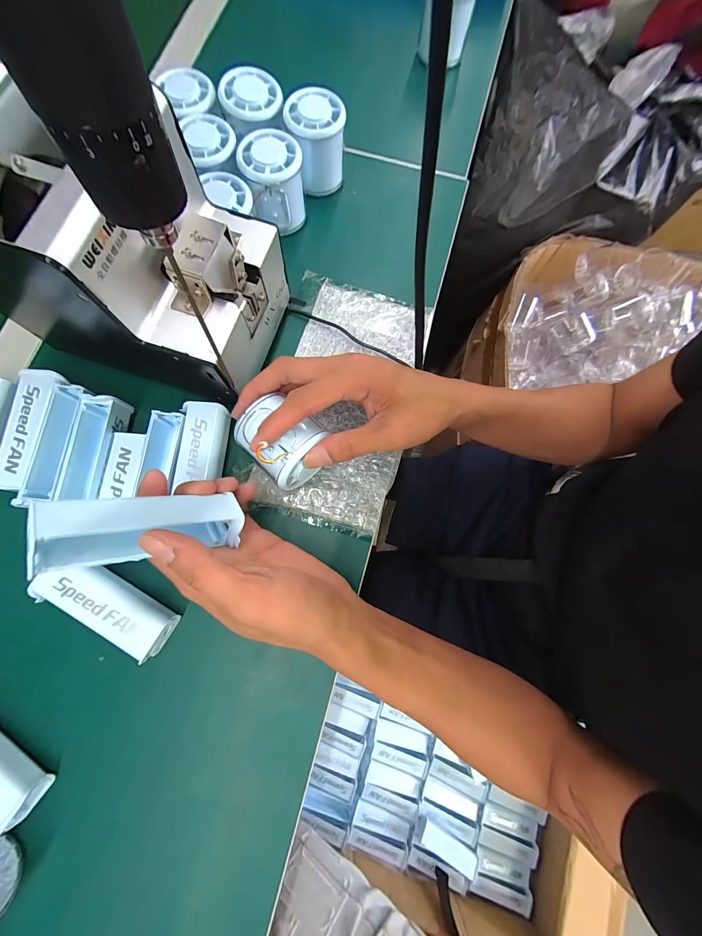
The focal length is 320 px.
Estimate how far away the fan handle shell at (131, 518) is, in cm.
18.3
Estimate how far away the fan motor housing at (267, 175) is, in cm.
31.2
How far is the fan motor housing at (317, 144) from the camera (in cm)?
32.2
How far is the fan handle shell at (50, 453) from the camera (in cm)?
26.7
